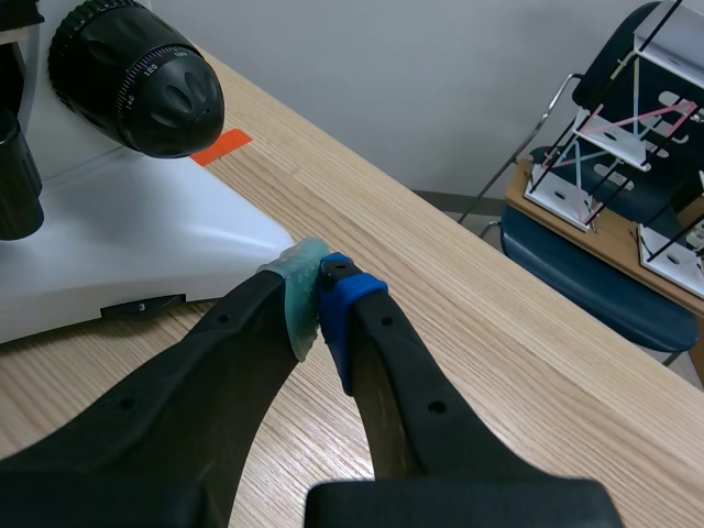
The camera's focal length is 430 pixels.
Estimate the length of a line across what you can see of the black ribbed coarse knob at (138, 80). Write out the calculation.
Physical span ~ 5.3 cm
Edge pixels: (101, 131), (175, 31)
Span in pixels = sqrt((175 - 101)**2 + (131 - 31)**2) = 124 px
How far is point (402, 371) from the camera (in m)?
0.075
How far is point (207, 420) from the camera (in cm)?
7.7
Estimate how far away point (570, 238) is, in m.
1.011
